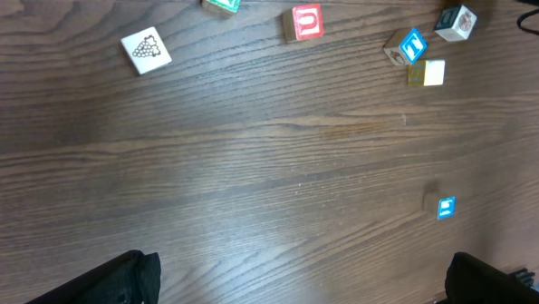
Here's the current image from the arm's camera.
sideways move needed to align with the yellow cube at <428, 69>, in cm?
Right by 16.8 centimetres.
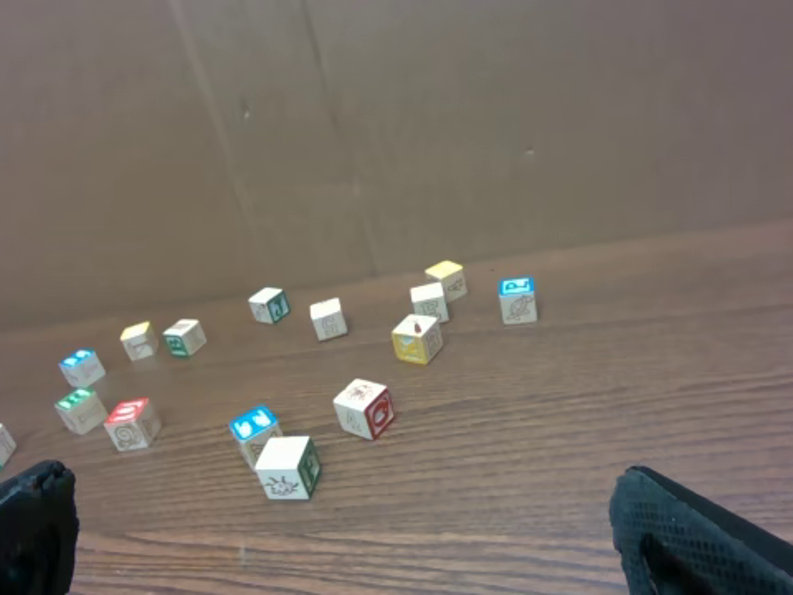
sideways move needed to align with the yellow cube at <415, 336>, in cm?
Right by 4.7 centimetres.
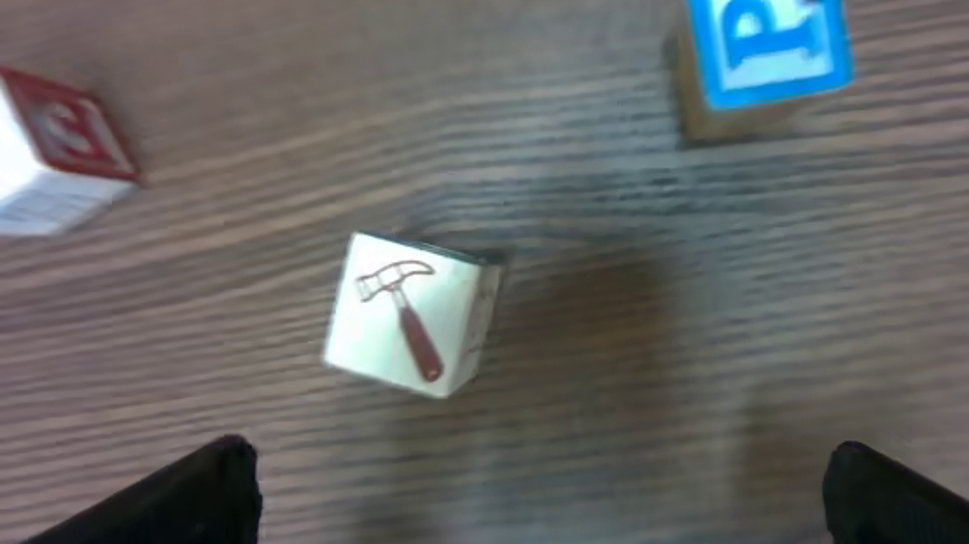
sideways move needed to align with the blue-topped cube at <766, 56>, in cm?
Right by 4.4 centimetres.
